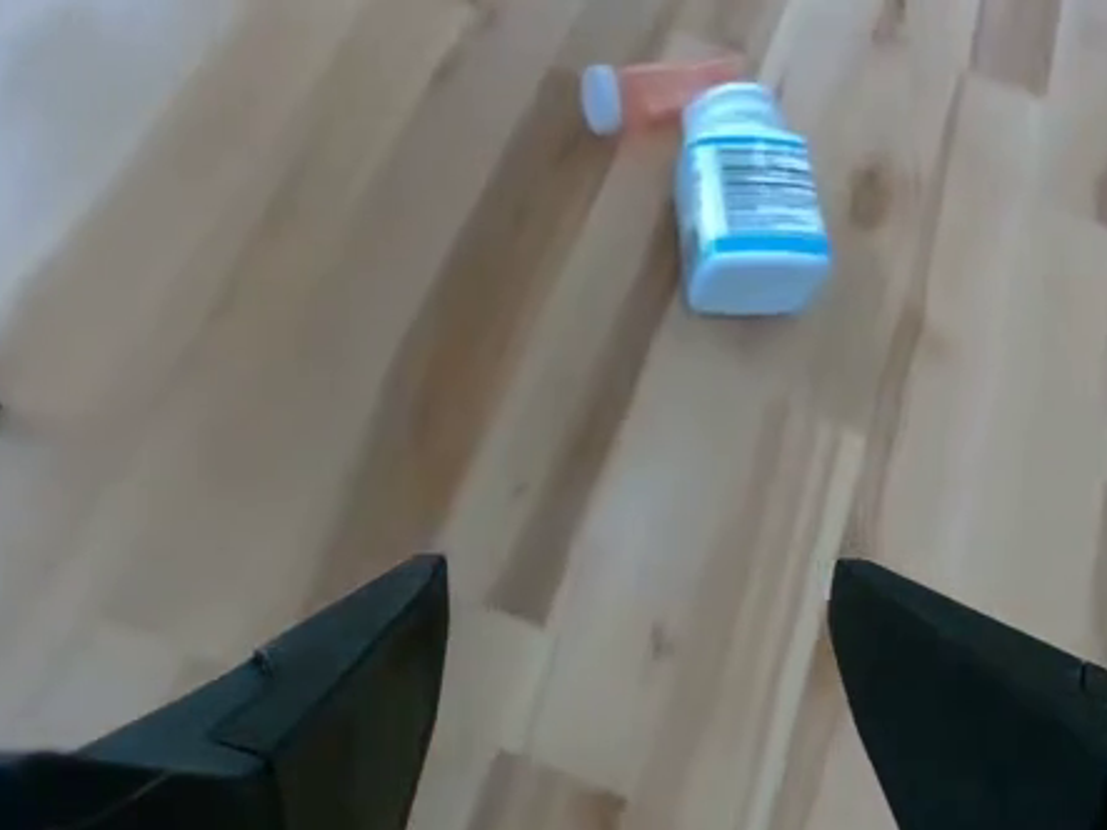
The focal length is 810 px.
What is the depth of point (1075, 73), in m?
0.39
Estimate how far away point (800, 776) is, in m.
0.26
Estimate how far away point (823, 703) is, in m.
0.27
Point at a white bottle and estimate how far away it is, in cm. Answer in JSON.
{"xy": [753, 228], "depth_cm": 28.7}
